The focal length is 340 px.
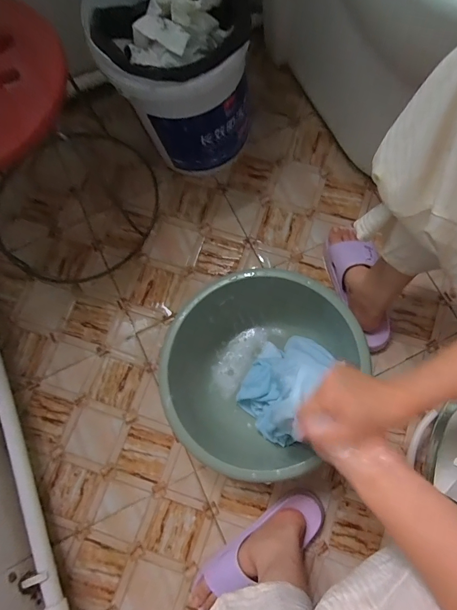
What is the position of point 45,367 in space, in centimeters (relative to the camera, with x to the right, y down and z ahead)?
(-35.9, 13.2, 73.9)

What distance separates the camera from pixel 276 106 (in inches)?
32.83

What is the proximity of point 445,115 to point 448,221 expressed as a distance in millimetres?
104

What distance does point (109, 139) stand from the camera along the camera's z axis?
878 millimetres

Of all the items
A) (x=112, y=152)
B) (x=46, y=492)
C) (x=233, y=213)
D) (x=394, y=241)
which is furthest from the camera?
(x=112, y=152)

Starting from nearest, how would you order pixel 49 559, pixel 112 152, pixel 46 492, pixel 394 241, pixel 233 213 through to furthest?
pixel 394 241, pixel 49 559, pixel 46 492, pixel 233 213, pixel 112 152

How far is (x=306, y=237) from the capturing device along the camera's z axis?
0.746 metres

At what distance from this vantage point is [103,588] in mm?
587

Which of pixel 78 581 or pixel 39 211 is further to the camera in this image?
pixel 39 211

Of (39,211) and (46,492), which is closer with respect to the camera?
(46,492)

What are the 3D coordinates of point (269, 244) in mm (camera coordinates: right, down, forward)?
(98, -128, 758)

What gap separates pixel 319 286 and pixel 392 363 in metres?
0.235

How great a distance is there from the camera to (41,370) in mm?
737

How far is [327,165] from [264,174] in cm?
14.1

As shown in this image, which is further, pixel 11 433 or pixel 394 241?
pixel 11 433

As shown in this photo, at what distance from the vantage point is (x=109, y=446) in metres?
0.668

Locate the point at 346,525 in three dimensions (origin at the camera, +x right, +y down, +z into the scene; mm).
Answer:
(217, 403, 562)

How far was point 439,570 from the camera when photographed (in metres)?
0.244

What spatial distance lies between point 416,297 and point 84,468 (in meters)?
0.722

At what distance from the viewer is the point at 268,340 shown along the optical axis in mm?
688

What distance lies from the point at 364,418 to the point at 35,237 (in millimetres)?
797

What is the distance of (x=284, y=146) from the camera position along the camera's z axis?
0.798 metres

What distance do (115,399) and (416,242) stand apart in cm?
60.1
